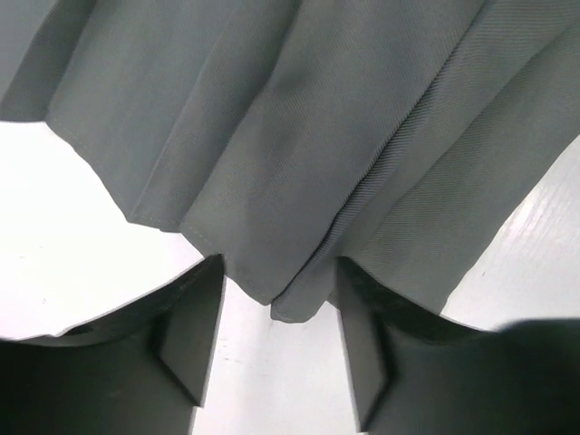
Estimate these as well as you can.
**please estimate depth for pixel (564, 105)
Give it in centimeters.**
Approximately 13.8 cm

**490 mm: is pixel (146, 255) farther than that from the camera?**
No

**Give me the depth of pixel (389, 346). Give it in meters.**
Approximately 0.066 m

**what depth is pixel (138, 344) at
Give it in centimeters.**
Approximately 6.7 cm

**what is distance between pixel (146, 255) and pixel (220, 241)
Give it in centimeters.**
Approximately 9.2 cm

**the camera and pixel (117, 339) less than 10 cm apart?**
Yes

